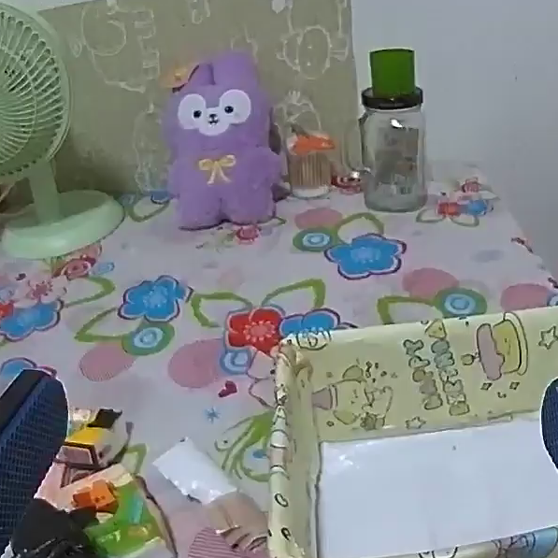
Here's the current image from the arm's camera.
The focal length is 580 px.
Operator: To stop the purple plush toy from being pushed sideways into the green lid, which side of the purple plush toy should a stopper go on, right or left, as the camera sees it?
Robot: right
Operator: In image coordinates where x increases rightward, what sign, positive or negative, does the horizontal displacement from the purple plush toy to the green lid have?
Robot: positive
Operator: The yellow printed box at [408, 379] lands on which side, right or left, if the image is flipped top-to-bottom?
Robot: right
